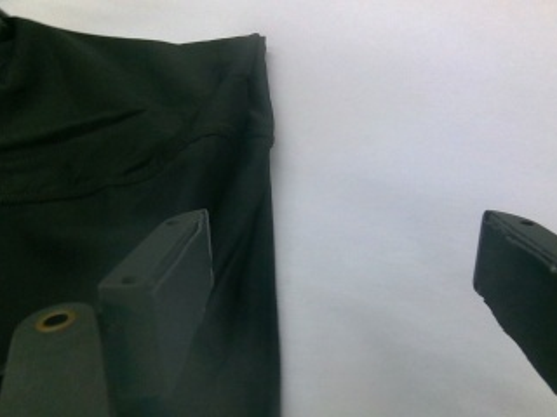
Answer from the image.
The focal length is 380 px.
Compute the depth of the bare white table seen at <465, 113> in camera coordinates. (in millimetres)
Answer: Roughly 208 millimetres.
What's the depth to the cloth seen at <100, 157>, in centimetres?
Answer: 22.9 centimetres from the camera.
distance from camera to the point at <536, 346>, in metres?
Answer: Close to 0.072 metres.
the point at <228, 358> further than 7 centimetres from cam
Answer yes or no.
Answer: yes
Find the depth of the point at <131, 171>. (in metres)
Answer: Somewhere near 0.221 metres.
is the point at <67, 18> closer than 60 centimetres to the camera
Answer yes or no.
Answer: yes
